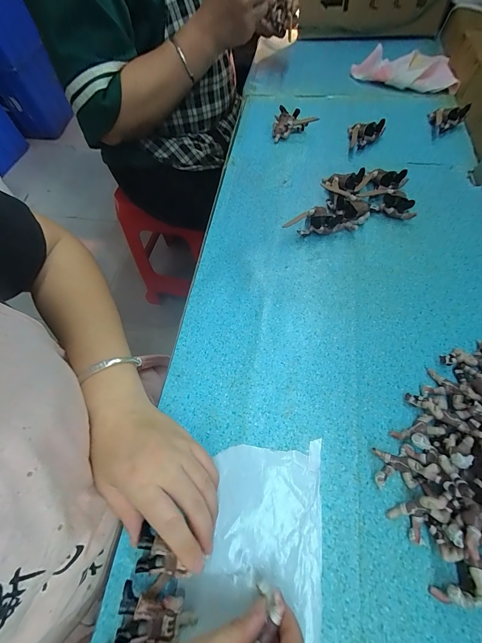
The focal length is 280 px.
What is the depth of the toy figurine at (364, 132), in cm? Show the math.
Endpoints: (347, 137), (384, 130)
True span ≈ 6.3 cm
Span in pixels = √((384 − 347)² + (137 − 130)²) = 38 px
Depth = focal length × true span / span in pixels = 280 × 6.3 / 38 = 46.4 cm
